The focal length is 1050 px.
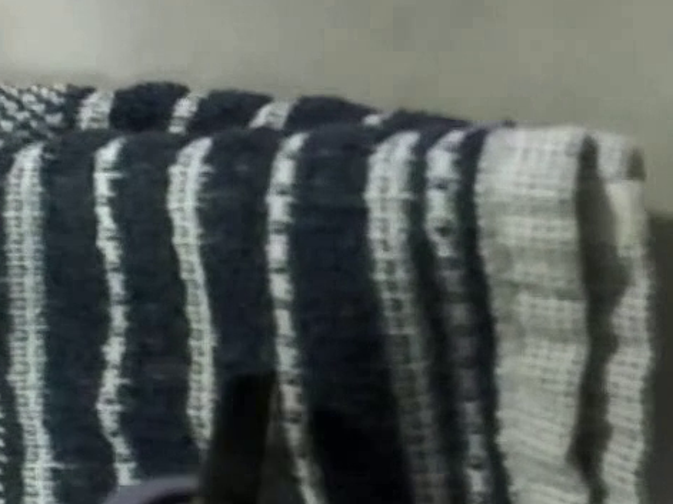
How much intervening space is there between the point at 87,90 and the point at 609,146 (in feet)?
0.36

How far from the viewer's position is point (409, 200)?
153 mm

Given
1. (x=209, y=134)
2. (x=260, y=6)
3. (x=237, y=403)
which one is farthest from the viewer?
(x=260, y=6)

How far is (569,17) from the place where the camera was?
20.4 centimetres

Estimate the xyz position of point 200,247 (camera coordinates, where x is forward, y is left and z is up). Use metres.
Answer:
(0.174, 0.022, 0.001)

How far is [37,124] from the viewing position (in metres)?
0.21

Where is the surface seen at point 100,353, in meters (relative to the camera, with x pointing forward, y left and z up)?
(0.188, 0.042, -0.018)

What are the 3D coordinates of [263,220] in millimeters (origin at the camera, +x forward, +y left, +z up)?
(167, 11, 5)

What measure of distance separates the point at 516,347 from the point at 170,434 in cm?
6.4

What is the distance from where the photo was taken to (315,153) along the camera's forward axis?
165 millimetres

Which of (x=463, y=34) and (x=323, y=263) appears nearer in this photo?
(x=323, y=263)

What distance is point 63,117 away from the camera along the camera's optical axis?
207 millimetres

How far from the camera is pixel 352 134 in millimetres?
164

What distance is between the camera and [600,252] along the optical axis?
5.79 inches

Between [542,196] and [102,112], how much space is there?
10.1cm

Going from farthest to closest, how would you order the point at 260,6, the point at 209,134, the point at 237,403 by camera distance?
the point at 260,6 → the point at 209,134 → the point at 237,403

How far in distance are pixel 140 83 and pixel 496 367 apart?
3.76 inches

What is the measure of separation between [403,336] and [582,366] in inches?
1.07

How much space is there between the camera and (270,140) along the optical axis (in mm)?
172

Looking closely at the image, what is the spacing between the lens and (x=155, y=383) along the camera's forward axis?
18.2cm

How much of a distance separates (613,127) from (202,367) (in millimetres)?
91

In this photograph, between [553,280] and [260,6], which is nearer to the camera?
[553,280]

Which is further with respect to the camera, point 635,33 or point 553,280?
point 635,33
